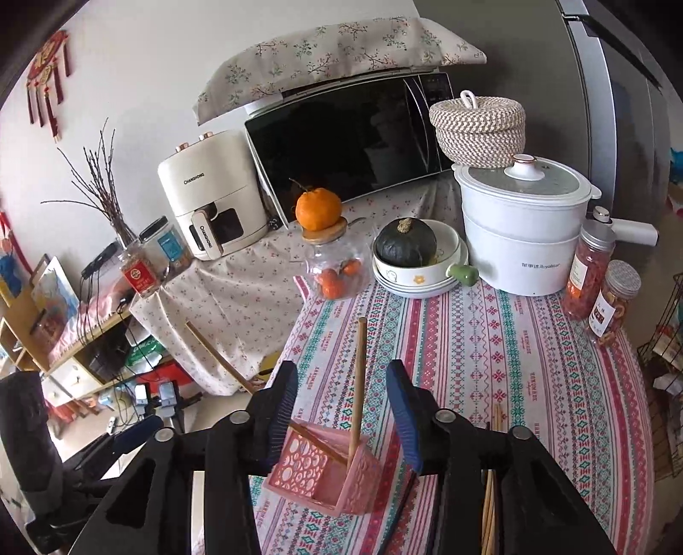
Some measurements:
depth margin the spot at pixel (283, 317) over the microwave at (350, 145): 0.25 m
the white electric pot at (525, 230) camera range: 0.27 m
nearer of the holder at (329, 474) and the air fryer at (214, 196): the holder
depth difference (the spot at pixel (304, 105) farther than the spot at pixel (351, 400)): 0.05 m
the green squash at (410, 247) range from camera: 0.38 m
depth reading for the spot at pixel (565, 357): 0.26 m
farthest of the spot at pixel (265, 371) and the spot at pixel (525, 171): the spot at pixel (265, 371)
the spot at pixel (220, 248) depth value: 0.52 m
